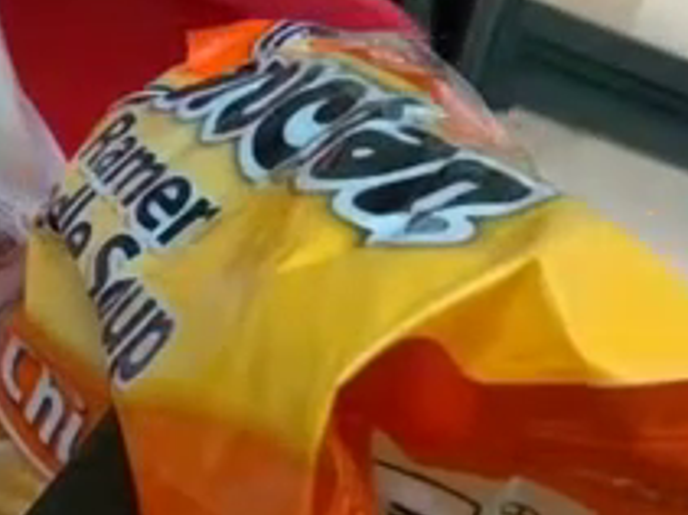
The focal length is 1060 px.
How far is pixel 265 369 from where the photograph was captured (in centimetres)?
7.9

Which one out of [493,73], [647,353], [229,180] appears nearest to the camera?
[647,353]

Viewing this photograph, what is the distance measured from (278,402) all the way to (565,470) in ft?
0.067

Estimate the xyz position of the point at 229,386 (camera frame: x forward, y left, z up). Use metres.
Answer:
(0.080, 0.009, -0.010)

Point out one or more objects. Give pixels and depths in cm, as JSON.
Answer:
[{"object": "orange packet", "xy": [330, 366], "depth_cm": 7.7}]

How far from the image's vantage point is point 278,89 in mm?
108

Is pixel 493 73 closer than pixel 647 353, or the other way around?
pixel 647 353

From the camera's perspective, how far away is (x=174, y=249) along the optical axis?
0.307 ft

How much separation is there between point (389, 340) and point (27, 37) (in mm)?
149

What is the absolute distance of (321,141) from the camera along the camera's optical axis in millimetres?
99

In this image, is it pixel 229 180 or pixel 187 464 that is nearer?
pixel 187 464

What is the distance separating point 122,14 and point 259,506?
152 mm

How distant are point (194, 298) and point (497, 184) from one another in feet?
0.087

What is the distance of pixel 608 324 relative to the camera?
0.258 ft

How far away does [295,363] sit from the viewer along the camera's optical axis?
3.09 inches

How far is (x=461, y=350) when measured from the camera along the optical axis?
7.9 cm

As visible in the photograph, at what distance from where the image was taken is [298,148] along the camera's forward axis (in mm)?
99

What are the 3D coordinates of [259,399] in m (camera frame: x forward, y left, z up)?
(0.078, 0.006, -0.010)
